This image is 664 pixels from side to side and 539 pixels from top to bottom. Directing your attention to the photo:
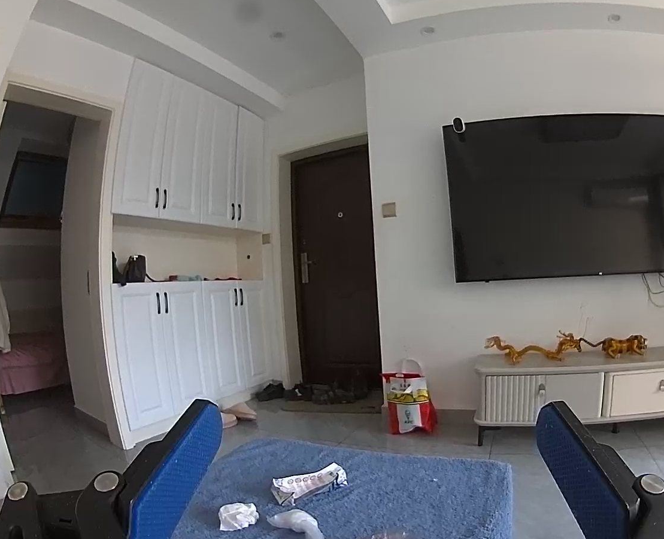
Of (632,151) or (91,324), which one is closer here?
(632,151)

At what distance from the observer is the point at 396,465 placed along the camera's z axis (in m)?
0.644

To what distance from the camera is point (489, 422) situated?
5.081 ft

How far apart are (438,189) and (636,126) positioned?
1.244 metres

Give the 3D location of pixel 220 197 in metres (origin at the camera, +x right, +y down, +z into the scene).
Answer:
(-0.856, -0.552, 2.688)

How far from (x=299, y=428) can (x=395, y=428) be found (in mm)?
593

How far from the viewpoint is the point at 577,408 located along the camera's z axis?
4.421ft

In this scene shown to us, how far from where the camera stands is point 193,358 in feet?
7.619

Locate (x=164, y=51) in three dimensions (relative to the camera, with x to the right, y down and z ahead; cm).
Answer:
(-114.4, -144.0, 195.4)

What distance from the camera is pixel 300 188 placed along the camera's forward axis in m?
3.248

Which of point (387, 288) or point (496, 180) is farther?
point (387, 288)

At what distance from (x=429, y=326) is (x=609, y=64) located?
198.5cm

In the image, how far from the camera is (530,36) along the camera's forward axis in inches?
67.78

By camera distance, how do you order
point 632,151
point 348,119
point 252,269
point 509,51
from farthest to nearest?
point 252,269 > point 348,119 > point 509,51 > point 632,151

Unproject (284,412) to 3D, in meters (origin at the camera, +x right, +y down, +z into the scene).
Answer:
(-0.347, 0.973, 2.397)

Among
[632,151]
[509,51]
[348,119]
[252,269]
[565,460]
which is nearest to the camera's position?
[565,460]

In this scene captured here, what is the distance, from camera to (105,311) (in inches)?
70.04

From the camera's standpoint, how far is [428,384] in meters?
1.991

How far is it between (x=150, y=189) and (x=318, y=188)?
1.483 m

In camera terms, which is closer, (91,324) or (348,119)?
(91,324)

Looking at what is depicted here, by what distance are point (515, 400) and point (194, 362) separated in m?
1.976

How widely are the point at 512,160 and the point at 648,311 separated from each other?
111.7 cm

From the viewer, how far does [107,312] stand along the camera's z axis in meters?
1.794
